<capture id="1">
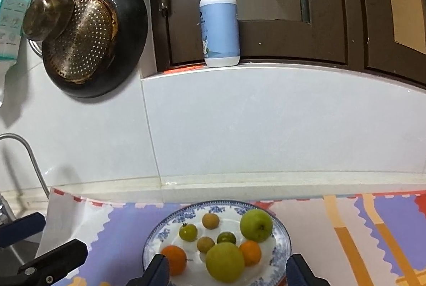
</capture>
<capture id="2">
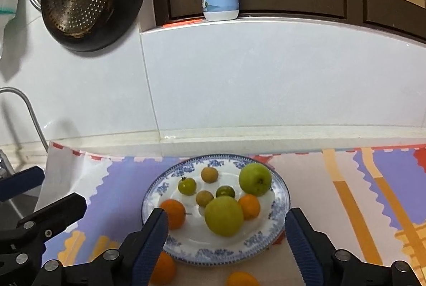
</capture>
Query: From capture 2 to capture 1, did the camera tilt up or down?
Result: up
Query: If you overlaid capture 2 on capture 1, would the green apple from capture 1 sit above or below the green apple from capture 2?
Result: below
